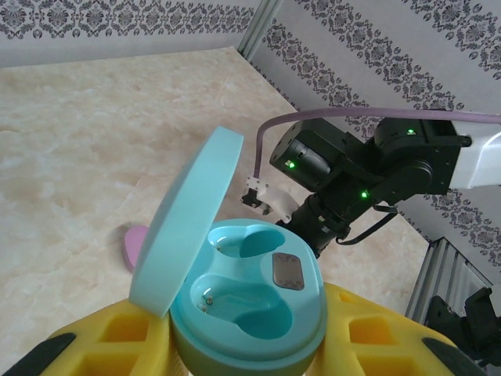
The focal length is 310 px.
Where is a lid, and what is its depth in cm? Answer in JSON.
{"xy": [185, 215], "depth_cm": 6.3}
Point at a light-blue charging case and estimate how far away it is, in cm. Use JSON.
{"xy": [239, 283], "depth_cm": 8.1}
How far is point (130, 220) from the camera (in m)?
0.405
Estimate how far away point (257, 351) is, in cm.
6.2
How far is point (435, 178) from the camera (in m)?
0.284
